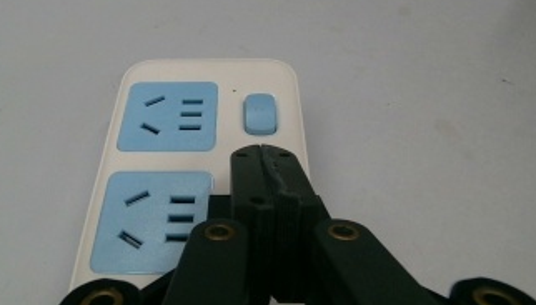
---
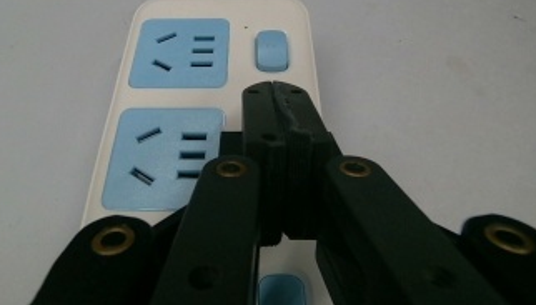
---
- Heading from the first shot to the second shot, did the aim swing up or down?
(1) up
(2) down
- 2
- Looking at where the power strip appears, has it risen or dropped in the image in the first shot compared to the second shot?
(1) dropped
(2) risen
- 1
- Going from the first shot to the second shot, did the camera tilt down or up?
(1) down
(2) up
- 1
